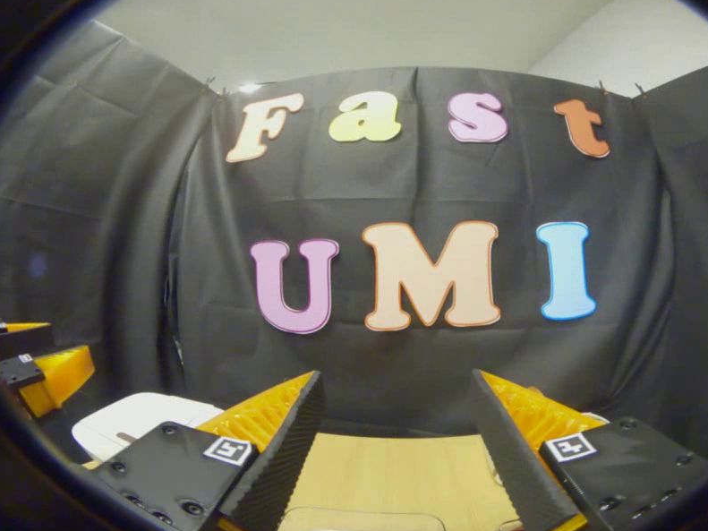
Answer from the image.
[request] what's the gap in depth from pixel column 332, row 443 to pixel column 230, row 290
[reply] Something like 18.6 centimeters.
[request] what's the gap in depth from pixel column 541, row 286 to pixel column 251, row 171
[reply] Something like 20.1 centimeters.
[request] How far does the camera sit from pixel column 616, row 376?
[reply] Close to 52.9 centimeters.
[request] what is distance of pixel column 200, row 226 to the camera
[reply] That's 77.9 centimeters.
